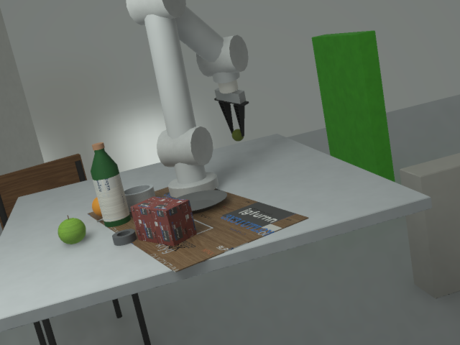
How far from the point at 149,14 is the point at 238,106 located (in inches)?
16.33

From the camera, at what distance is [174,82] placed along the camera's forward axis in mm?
1558

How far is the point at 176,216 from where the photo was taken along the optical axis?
126.3cm

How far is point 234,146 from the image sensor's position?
216.1cm

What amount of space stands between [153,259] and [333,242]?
2212mm

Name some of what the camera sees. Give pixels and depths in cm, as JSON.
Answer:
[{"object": "plate", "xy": [204, 200], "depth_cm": 154.4}]

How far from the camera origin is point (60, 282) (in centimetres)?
119.4

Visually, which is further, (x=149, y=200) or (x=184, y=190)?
(x=184, y=190)

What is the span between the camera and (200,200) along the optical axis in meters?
1.550

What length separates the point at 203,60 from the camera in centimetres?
172.7

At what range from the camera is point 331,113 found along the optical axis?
3920mm

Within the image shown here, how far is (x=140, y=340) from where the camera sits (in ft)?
8.672

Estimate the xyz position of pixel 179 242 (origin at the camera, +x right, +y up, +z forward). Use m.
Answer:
(-0.111, -0.153, 1.271)

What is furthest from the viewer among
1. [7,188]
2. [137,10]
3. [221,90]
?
[7,188]

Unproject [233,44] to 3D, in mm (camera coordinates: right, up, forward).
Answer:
(9, 375, 1695)

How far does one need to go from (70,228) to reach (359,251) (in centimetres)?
203.6

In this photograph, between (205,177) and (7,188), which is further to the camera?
(7,188)

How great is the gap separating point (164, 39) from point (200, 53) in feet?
0.567
